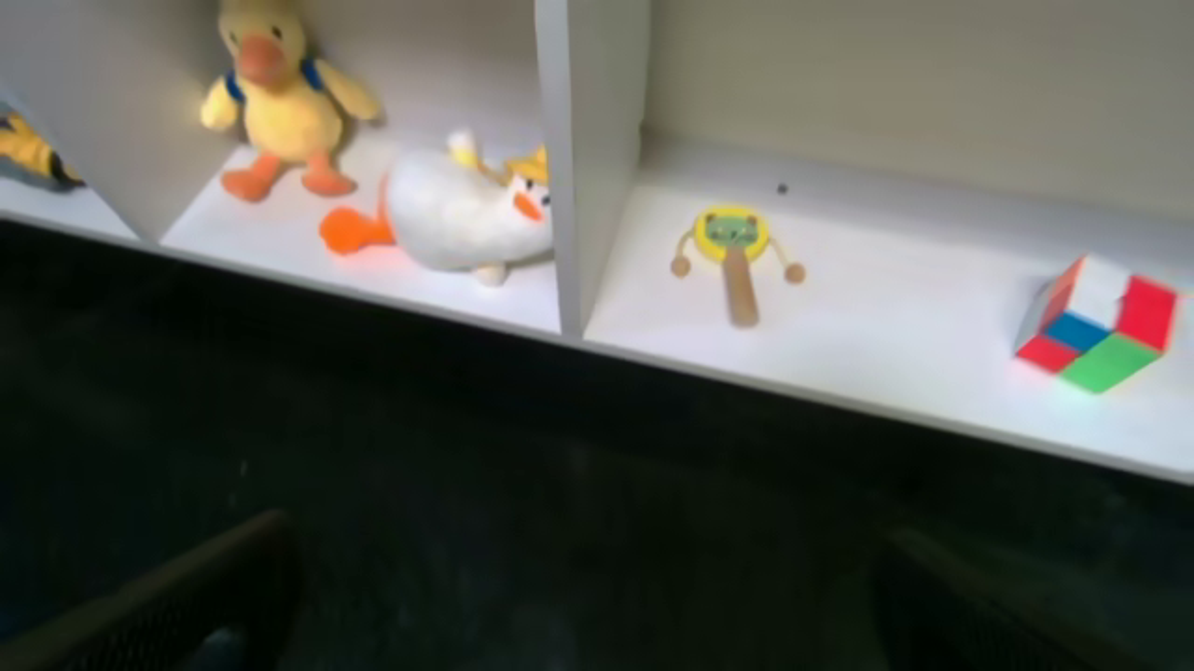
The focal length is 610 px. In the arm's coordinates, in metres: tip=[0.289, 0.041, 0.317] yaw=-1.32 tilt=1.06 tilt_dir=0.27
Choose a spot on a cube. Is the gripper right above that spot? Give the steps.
Cube: pixel (1096, 321)
Where the gripper would land: (603, 669)
Gap right in the image: about 0.265 m
Gap up in the image: about 0.163 m
Image right, in the arm's axes = (cos(yaw), sin(yaw)) = (cos(-1.32), sin(-1.32)) = (0.248, -0.969)
Image up, in the arm's axes = (-sin(yaw), cos(yaw)) = (0.969, 0.248)
Move = gap right * image right + gap up * image up = 0.265 * (0.248, -0.969) + 0.163 * (0.969, 0.248) = (0.224, -0.216) m
New position = tip + move = (0.289, 0.041) + (0.224, -0.216) = (0.513, -0.175) m
Length of the move = sqrt(0.224^2 + (-0.216)^2) = 0.311 m
Lined up (within 0.02 m)? 0.311 >= 0.02, so no
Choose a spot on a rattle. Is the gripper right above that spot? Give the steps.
Rattle: pixel (739, 252)
Where the gripper would land: (603, 669)
Gap right in the image: about 0.087 m
Gap up in the image: about 0.244 m
Image right, in the arm's axes = (cos(yaw), sin(yaw)) = (cos(-1.32), sin(-1.32)) = (0.248, -0.969)
Image up, in the arm's axes = (-sin(yaw), cos(yaw)) = (0.969, 0.248)
Move = gap right * image right + gap up * image up = 0.087 * (0.248, -0.969) + 0.244 * (0.969, 0.248) = (0.258, -0.024) m
New position = tip + move = (0.289, 0.041) + (0.258, -0.024) = (0.547, 0.017) m
Length of the move = sqrt(0.258^2 + (-0.024)^2) = 0.259 m
Lined up (within 0.02 m)? 0.259 >= 0.02, so no
